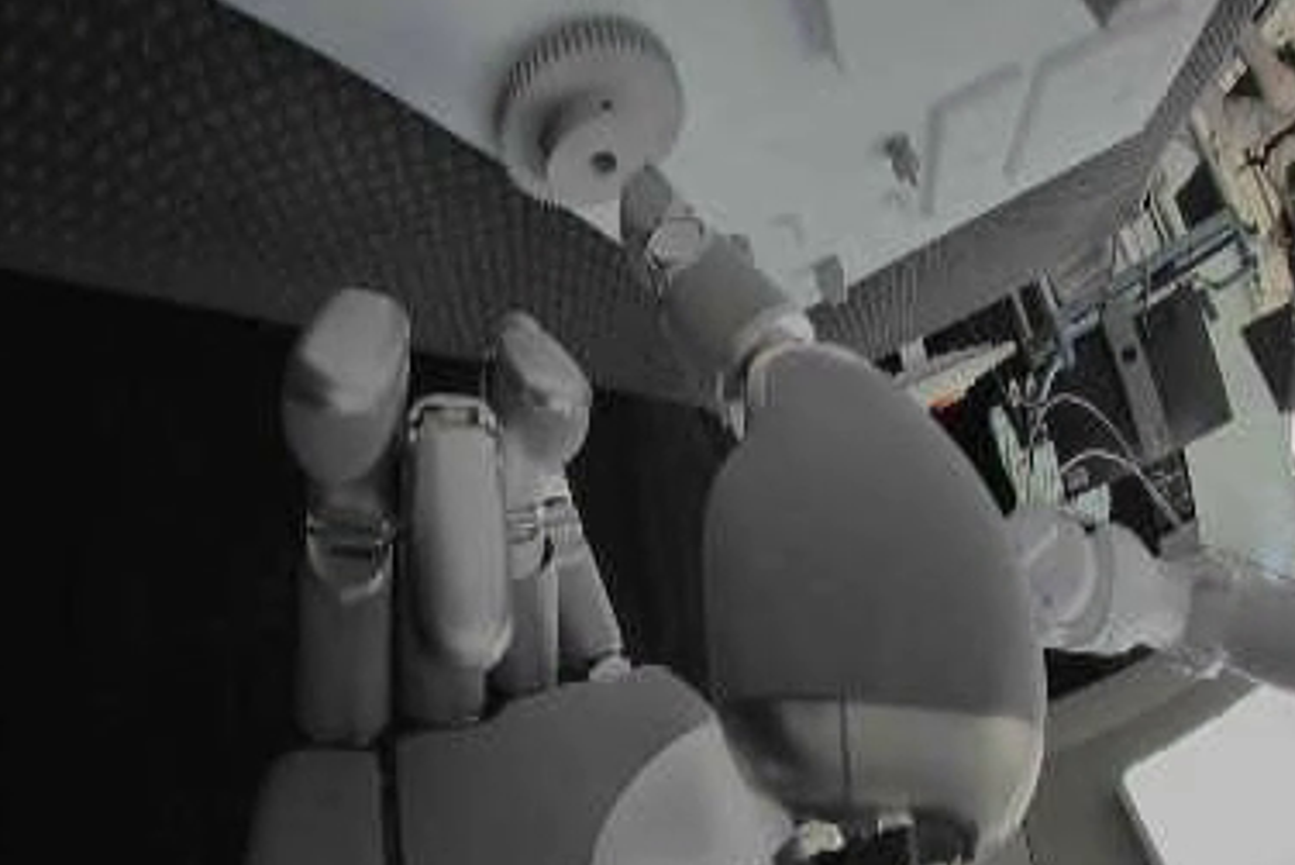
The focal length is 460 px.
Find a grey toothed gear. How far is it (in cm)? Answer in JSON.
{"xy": [590, 105], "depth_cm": 12.1}
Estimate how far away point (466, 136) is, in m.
0.135
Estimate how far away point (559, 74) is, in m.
0.116
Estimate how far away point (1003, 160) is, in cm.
21.5
